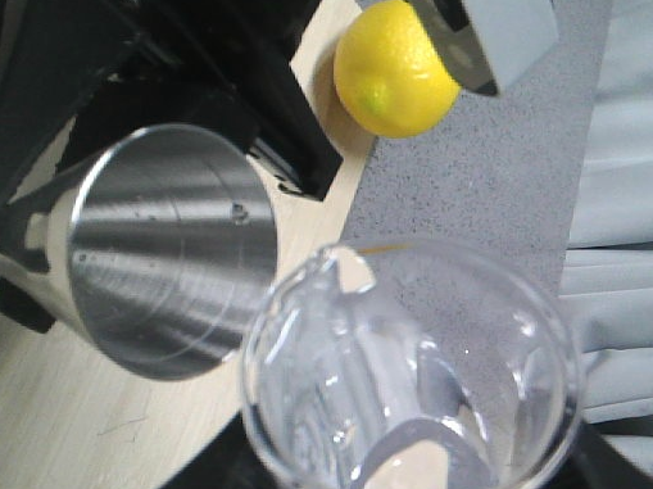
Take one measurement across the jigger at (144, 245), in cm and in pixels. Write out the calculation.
Real size ≈ 4.3 cm
Opposite edges: (79, 333), (225, 140)
Apparent size = √((225 - 79)² + (333 - 140)²) = 242 px
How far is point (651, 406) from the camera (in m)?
0.51
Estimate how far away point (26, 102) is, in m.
0.13
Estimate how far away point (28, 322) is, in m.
0.15
